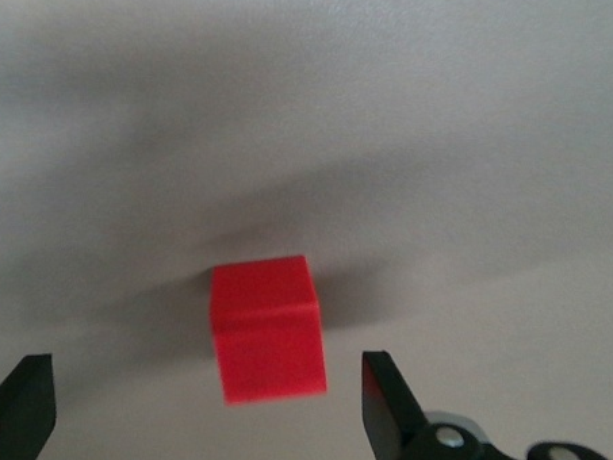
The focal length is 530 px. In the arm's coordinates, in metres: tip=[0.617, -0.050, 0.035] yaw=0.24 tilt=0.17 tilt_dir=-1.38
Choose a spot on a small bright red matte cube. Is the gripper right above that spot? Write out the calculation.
Small bright red matte cube: pixel (268, 326)
Where the gripper would land: (209, 353)
Gap right in the image ≈ 0.019 m
Gap up in the image ≈ 0.009 m
Image right, in the arm's axes = (cos(yaw), sin(yaw)) = (cos(0.24), sin(0.24)) = (0.971, 0.238)
Image up, in the arm's axes = (-sin(yaw), cos(yaw)) = (-0.238, 0.971)
Move = gap right × image right + gap up × image up = 0.019 × (0.971, 0.238) + 0.009 × (-0.238, 0.971) = (0.016, 0.013) m
New position = tip + move = (0.617, -0.050) + (0.016, 0.013) = (0.633, -0.037) m
Distance to move = √(0.016² + 0.013²) = 0.021 m
Lined up (within 0.02 m)? 0.021 ≥ 0.02, so no
